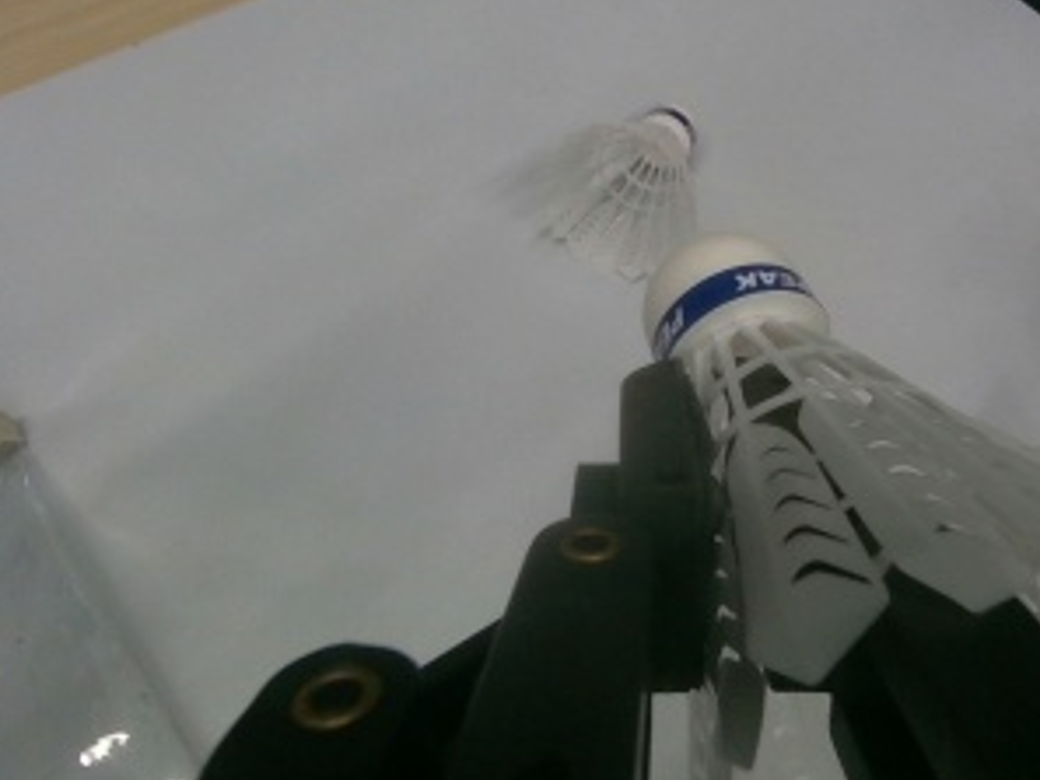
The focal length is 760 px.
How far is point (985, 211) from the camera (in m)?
0.357
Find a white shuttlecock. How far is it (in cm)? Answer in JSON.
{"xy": [621, 218], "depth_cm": 31.9}
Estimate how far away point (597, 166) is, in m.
0.329
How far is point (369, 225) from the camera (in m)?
0.302
